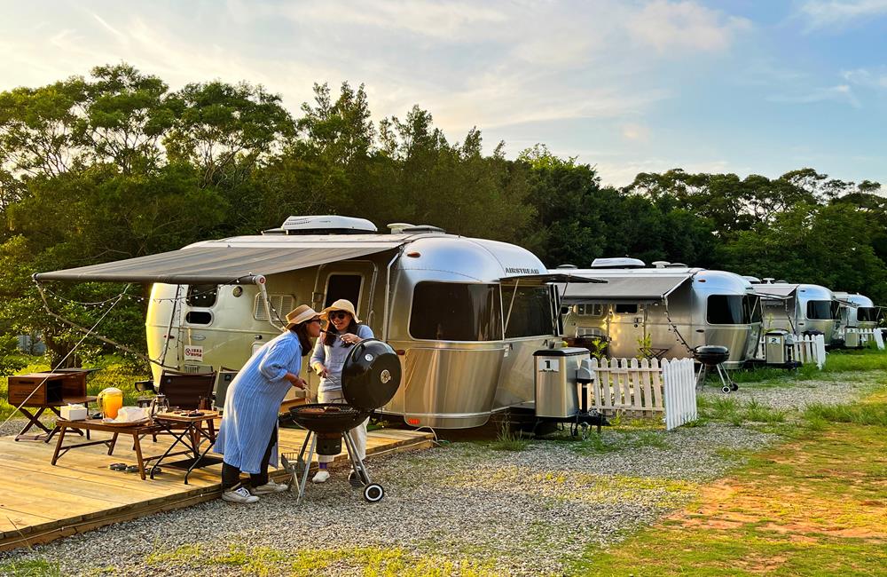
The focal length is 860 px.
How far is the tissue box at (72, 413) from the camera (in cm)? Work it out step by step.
Endpoints: (59, 413), (87, 412)
Actual size ~ 26.9 cm
Apparent size = sqrt((87 - 59)**2 + (413 - 412)**2) = 28 px
Distance = focal length * actual size / apparent size = 860 * 26.9 / 28 = 826.2 cm
